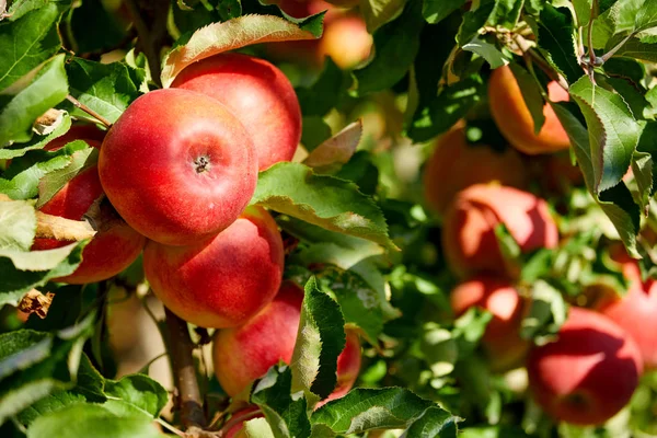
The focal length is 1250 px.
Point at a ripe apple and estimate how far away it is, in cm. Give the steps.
Pixel: (177, 166)
Edges: (116, 120), (240, 212)
Size in pixels = sqrt((240 - 116)^2 + (212 - 120)^2) = 154 px
Real size ≈ 7.2 cm
Distance = focal length * real size / size in pixels = 1250 * 7.2 / 154 = 58.4 cm
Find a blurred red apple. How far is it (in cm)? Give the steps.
Pixel: (585, 369)
Edges: (546, 412), (622, 329)
Size in pixels = sqrt((622 - 546)^2 + (412 - 329)^2) = 113 px
Real size ≈ 8.0 cm
Distance = focal length * real size / size in pixels = 1250 * 8.0 / 113 = 88.5 cm
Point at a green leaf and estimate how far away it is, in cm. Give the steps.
Pixel: (237, 38)
Edges: (162, 60), (323, 15)
Size in pixels = sqrt((323 - 162)^2 + (60 - 15)^2) = 167 px
Real size ≈ 8.2 cm
Distance = focal length * real size / size in pixels = 1250 * 8.2 / 167 = 61.4 cm
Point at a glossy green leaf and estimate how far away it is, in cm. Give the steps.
Pixel: (321, 202)
Edges: (260, 177), (387, 228)
Size in pixels = sqrt((387 - 260)^2 + (228 - 177)^2) = 137 px
Real size ≈ 6.8 cm
Distance = focal length * real size / size in pixels = 1250 * 6.8 / 137 = 62.0 cm
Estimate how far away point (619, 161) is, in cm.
60.0
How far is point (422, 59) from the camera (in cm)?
75.1
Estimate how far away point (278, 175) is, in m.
0.627
